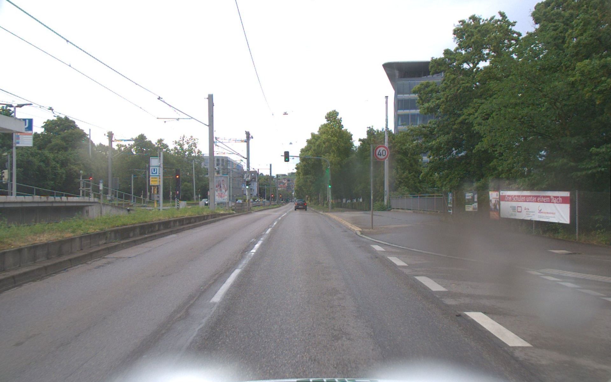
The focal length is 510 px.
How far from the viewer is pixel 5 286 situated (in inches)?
306

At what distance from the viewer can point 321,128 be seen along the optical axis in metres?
73.2

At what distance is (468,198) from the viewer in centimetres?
2347

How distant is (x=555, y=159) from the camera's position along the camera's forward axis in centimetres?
1742

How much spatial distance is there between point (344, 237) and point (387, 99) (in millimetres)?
36043

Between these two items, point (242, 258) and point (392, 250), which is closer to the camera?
point (242, 258)

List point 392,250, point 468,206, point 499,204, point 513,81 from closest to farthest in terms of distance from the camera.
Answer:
point 392,250 → point 513,81 → point 499,204 → point 468,206

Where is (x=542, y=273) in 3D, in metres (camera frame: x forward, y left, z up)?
(10.58, -4.79, -1.68)

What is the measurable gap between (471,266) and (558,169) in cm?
823

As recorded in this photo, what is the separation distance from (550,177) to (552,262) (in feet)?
21.9

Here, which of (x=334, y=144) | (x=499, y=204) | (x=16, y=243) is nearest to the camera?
(x=16, y=243)

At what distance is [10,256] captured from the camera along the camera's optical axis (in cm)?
852

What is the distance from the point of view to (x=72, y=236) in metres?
11.2

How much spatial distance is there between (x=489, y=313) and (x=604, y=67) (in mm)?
12583

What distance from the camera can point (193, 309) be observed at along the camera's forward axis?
6.78 meters

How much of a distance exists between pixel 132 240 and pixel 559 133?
15738mm

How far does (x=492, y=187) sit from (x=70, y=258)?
18.8m

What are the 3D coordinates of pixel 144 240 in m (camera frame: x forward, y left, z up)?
(14.88, 4.79, -1.44)

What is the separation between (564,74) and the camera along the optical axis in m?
17.3

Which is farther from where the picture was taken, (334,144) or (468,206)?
(334,144)

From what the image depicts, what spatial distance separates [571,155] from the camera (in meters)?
17.3

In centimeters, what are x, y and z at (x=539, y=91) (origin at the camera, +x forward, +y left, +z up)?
(1799, -800, 323)

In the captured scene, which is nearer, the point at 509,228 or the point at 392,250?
the point at 392,250
